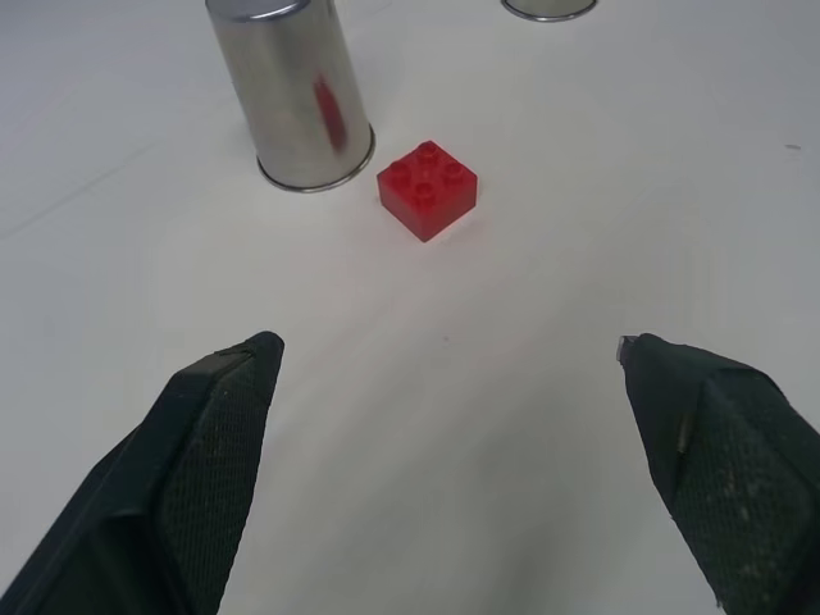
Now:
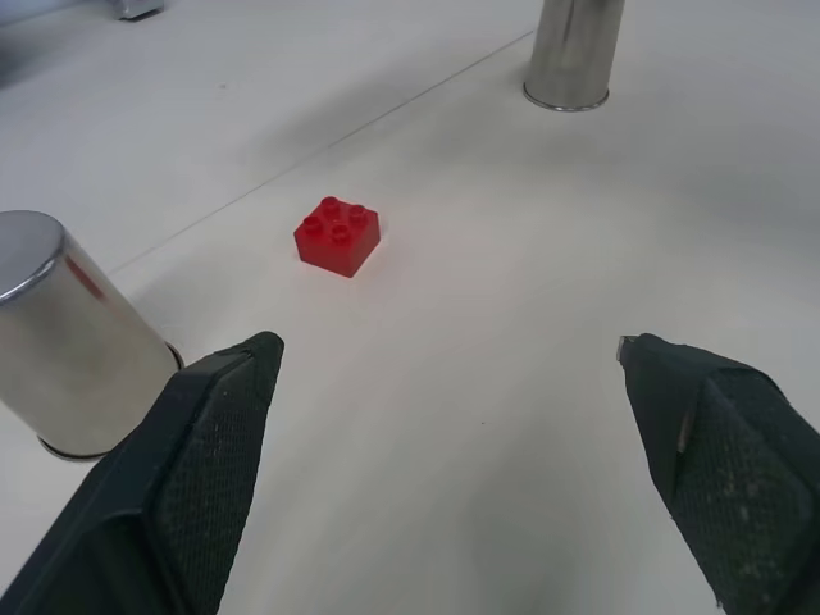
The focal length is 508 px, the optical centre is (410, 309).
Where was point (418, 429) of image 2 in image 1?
[588, 214]
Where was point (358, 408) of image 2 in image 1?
[530, 196]
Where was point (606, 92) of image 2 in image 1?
out of view
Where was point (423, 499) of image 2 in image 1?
[598, 264]
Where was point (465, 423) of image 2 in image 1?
[632, 209]
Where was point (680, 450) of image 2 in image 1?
on the gripper
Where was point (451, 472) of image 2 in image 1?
[622, 245]
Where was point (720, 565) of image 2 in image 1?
on the gripper
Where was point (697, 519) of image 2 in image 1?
on the gripper
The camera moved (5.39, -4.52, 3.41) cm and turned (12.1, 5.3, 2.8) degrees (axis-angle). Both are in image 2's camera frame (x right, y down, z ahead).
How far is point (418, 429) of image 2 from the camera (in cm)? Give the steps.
Same point in image 1: (588, 214)
Lens distortion: small
Without the rotation = (588, 214) rotated by (-12.1, -5.3, -2.8) degrees = (532, 316)
Parallax in x = 532 - 418 = 114 px
Pixels from centre = 532 - 410 = 122 px
Depth = (focal length * move right - pixels from centre * move ahead) / parallax = (508 * 5.39 - 122 * 3.41) / 114 = (2738.12 - 416.02) / 114 = 2322.1 / 114 = 20.4 cm
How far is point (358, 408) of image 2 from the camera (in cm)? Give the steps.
Same point in image 1: (530, 196)
Lens distortion: small
Without the rotation = (530, 196) rotated by (-12.1, -5.3, -2.8) degrees = (476, 302)
Parallax in x = 476 - 358 = 118 px
Pixels from centre = 476 - 410 = 66 px
Depth = (focal length * move right - pixels from centre * move ahead) / parallax = (508 * 5.39 - 66 * 3.41) / 118 = (2738.12 - 225.06) / 118 = 2513.06 / 118 = 21.3 cm
